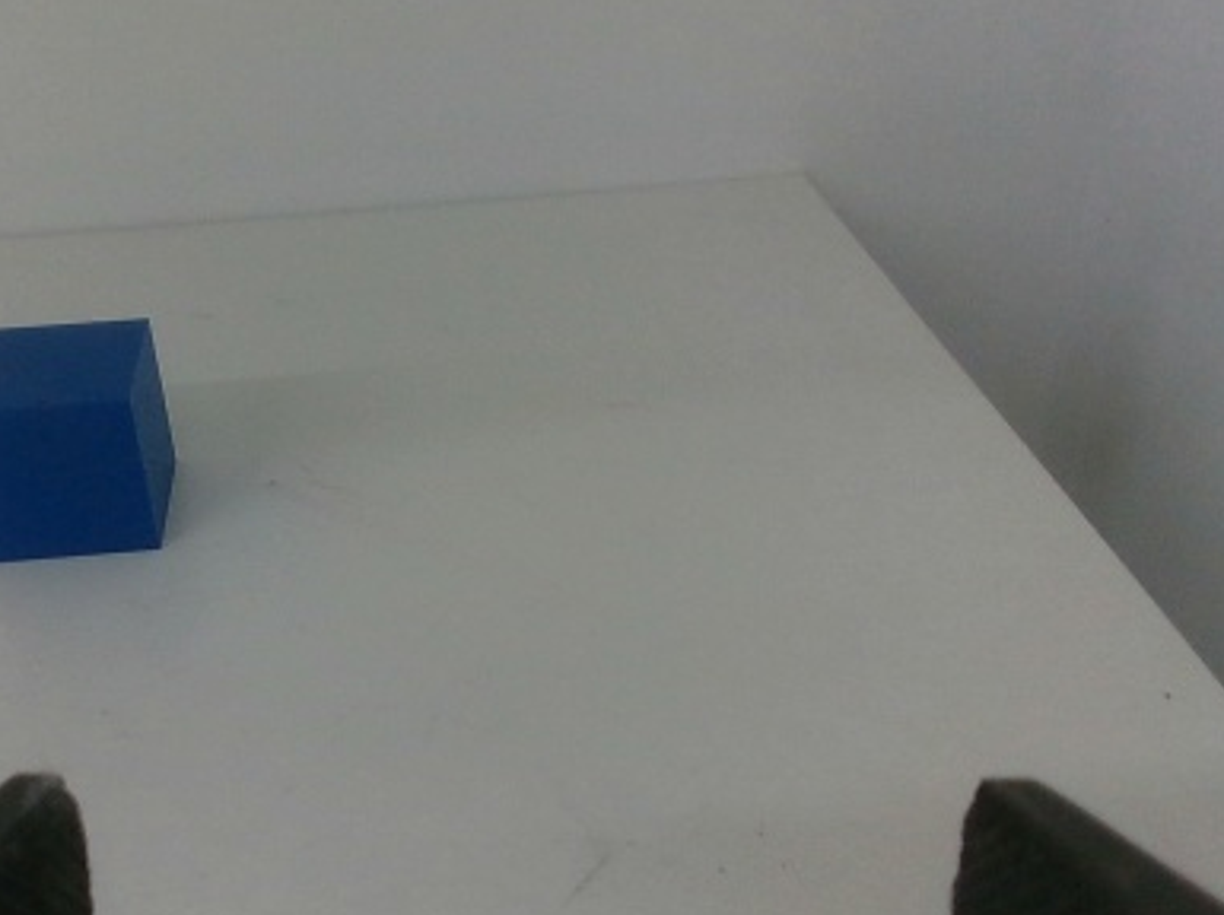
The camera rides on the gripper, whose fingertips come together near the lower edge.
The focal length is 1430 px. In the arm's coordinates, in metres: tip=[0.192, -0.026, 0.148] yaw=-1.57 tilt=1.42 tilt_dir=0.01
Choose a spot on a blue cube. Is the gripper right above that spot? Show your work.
Blue cube: pixel (61, 440)
Spot straight below the gripper: below the picture
Gap right in the picture ~ -0.117 m
Gap up in the picture ~ 0.260 m
Picture right, in the arm's axes = (cos(yaw), sin(yaw)) = (cos(-1.57), sin(-1.57)) = (0.001, -1.000)
Picture up, in the arm's axes = (-sin(yaw), cos(yaw)) = (1.000, 0.001)
Move = gap right * picture right + gap up * picture up = -0.117 * (0.001, -1.000) + 0.260 * (1.000, 0.001) = (0.260, 0.117) m
Target = tip + move = (0.192, -0.026) + (0.260, 0.117) = (0.452, 0.091) m
Length of the move = sqrt(0.260**2 + 0.117**2) = 0.285 m
Lined up (within 0.02 m)? 0.285 >= 0.02, so no
